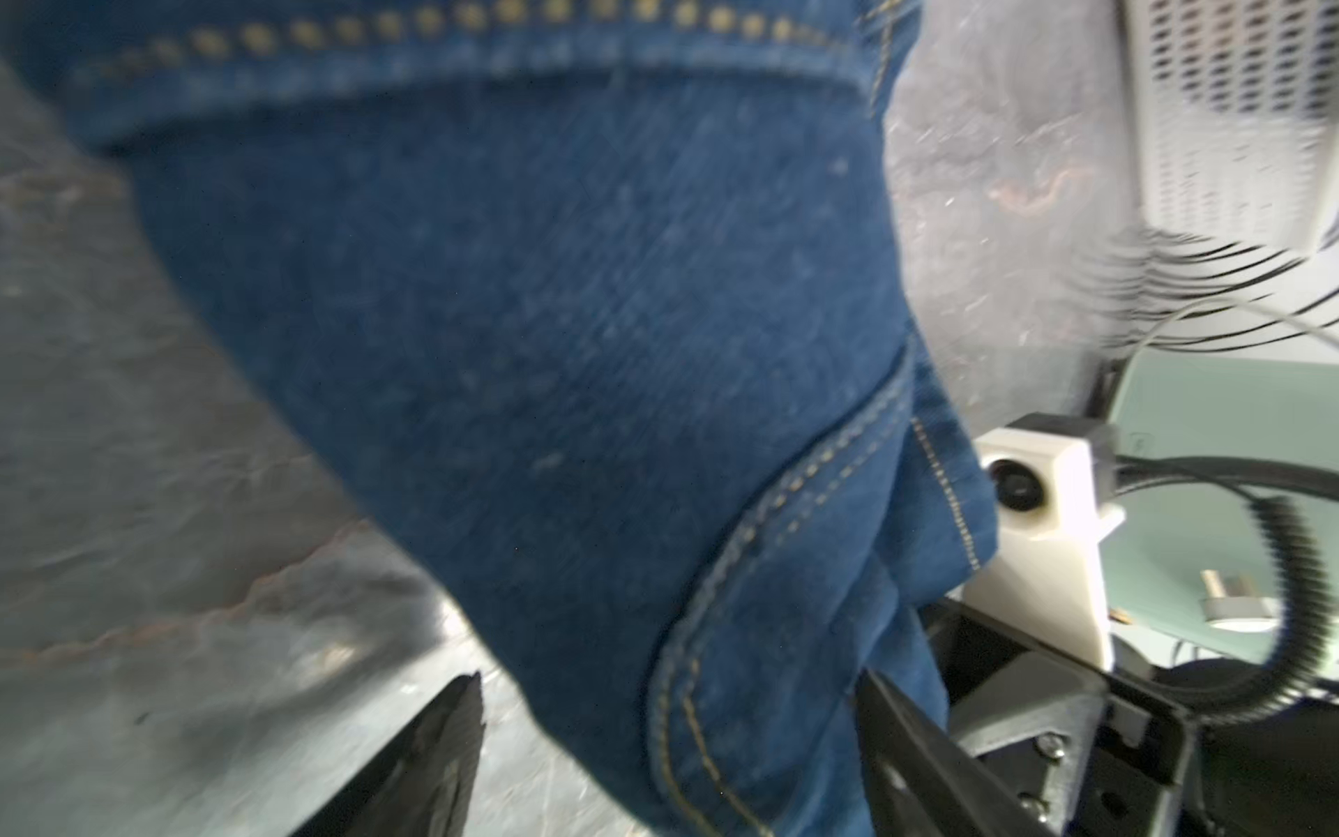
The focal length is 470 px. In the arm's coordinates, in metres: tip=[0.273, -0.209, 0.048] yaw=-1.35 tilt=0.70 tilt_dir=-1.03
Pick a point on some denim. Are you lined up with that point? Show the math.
Denim: at (546, 277)
Going straight down, the gripper lands at: (575, 593)
Offset right in the image: about -0.026 m
Offset up in the image: about 0.075 m
Image right, in the arm's axes = (cos(yaw), sin(yaw)) = (cos(-1.35), sin(-1.35)) = (0.219, -0.976)
Image up, in the arm's axes = (-sin(yaw), cos(yaw)) = (0.976, 0.219)
Move = offset right * image right + offset up * image up = -0.026 * (0.219, -0.976) + 0.075 * (0.976, 0.219) = (0.068, 0.042) m
Target = tip + move = (0.273, -0.209) + (0.068, 0.042) = (0.341, -0.167) m
Length of the move = sqrt(0.068^2 + 0.042^2) = 0.080 m
Lined up (within 0.02 m)? 0.080 >= 0.02, so no
